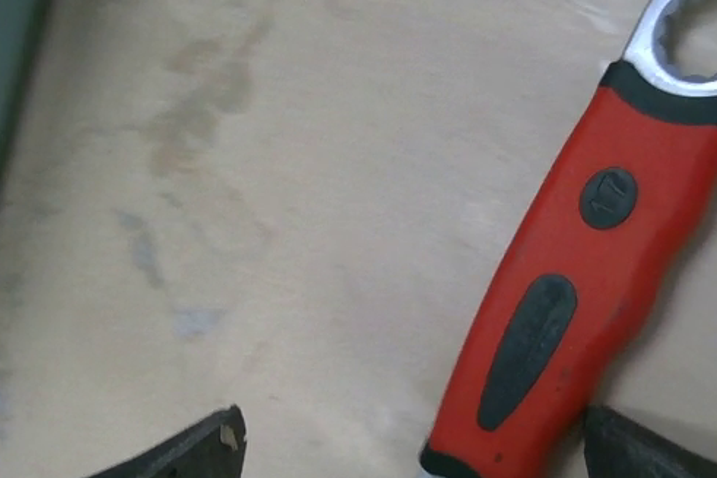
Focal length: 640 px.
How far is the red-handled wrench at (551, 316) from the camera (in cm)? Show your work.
True span ≈ 3.2 cm
Endpoints: (492, 283), (617, 353)
Span in the image = √((617 − 492)² + (353 − 283)²) = 143 px
Distance = focal length × true span ÷ span in the image = 640 × 3.2 ÷ 143 = 14.3 cm
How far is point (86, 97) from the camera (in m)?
0.260
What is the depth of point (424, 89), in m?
0.182
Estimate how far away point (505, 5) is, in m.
0.170
